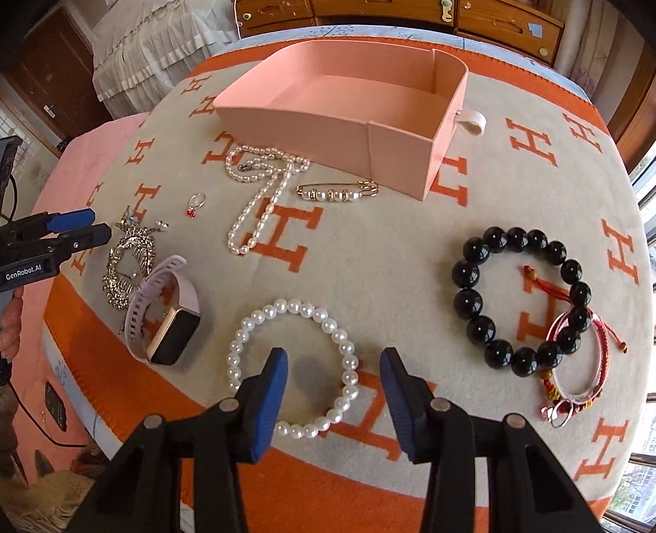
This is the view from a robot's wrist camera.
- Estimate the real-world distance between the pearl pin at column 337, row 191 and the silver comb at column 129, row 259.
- approximately 0.187 meters
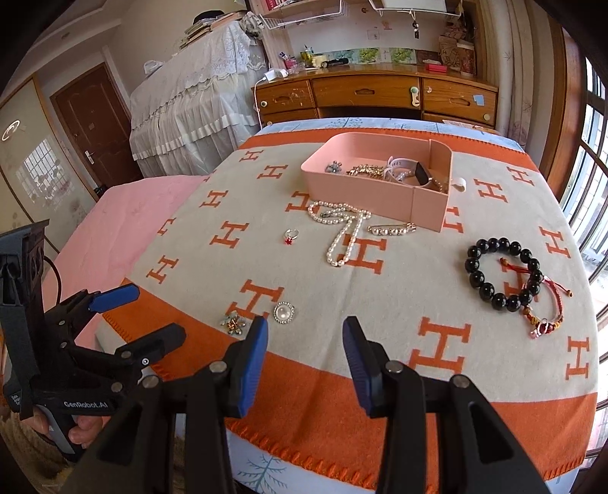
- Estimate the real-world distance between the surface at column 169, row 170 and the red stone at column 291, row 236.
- approximately 1.836 meters
